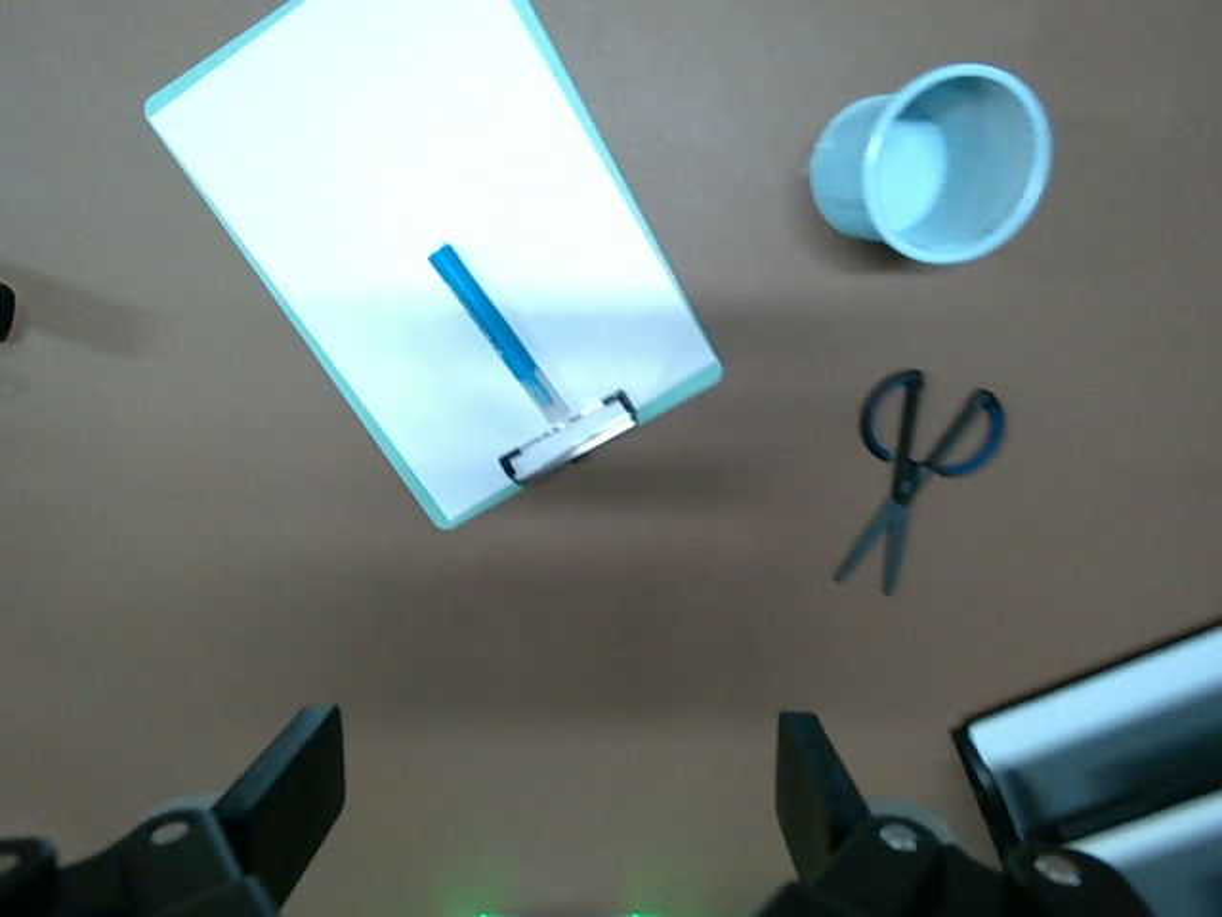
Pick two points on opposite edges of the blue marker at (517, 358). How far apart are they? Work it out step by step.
Real size ≈ 13.1 cm
Edges: (438, 250), (563, 420)
Size in the image = √((563 - 438)² + (420 - 250)²) = 211 px
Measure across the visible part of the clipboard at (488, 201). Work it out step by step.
Real size ≈ 22.0 cm
Edges: (298, 328), (595, 130)
Size in the image = √((595 - 298)² + (328 - 130)²) = 357 px
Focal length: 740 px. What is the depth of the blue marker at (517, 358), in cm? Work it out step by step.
Distance = focal length · real size / size in the image = 740 · 13.1 / 211 = 45.9 cm
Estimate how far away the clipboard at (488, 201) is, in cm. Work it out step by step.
Distance = focal length · real size / size in the image = 740 · 22.0 / 357 = 45.6 cm
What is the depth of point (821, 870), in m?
0.110
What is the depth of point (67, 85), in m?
0.417
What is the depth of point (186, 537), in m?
0.509
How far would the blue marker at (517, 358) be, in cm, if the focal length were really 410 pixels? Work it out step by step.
Distance = focal length · real size / size in the image = 410 · 13.1 / 211 = 25.5 cm
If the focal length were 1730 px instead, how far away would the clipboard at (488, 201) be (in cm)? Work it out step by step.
Distance = focal length · real size / size in the image = 1730 · 22.0 / 357 = 106.6 cm
